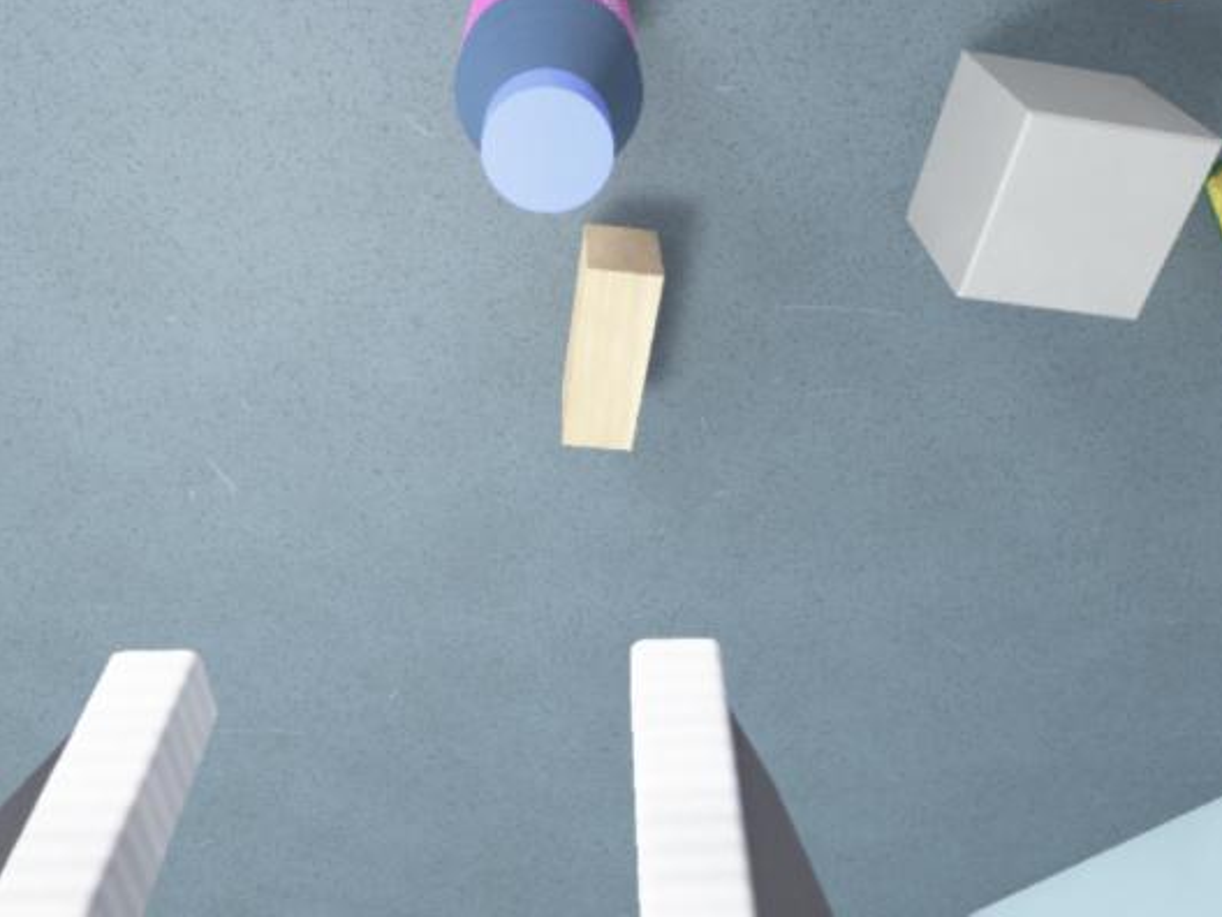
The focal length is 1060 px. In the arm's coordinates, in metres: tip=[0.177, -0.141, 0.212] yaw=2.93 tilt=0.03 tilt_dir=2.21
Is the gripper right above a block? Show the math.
Block: pixel (609, 336)
Going straight down, the gripper lands at: (495, 152)
Offset right in the image ≈ 0.030 m
Offset up in the image ≈ -0.100 m
Image right, in the arm's axes = (cos(yaw), sin(yaw)) = (cos(2.93), sin(2.93)) = (-0.978, 0.210)
Image up, in the arm's axes = (-sin(yaw), cos(yaw)) = (-0.210, -0.978)
Move = offset right × image right + offset up × image up = 0.030 × (-0.978, 0.210) + (-0.100) × (-0.210, -0.978) = (-0.008, 0.104) m
Target = tip + move = (0.177, -0.141) + (-0.008, 0.104) = (0.169, -0.037) m
Length of the move = √((-0.008)² + 0.104²) = 0.104 m
Lined up (within 0.02 m)? 0.104 ≥ 0.02, so no
